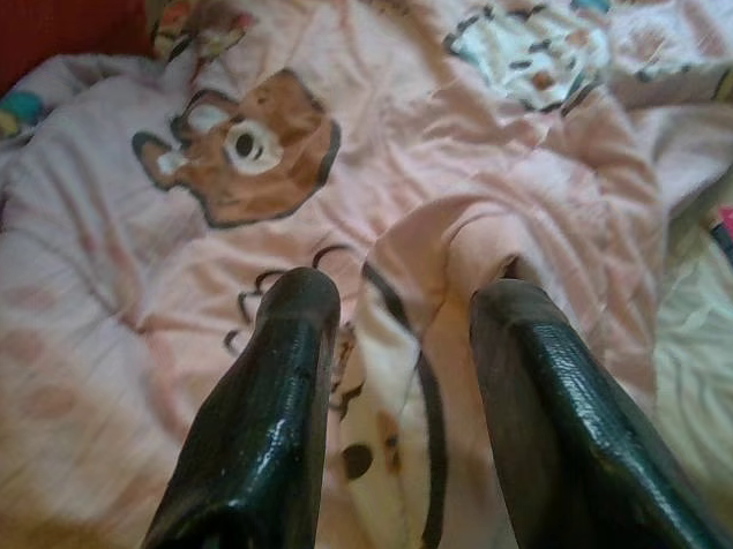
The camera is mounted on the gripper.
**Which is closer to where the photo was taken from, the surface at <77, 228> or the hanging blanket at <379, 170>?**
The surface at <77, 228> is the nearer one.

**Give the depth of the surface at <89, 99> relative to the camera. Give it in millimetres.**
424 mm, roughly.

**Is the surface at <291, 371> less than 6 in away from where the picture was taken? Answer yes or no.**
Yes.

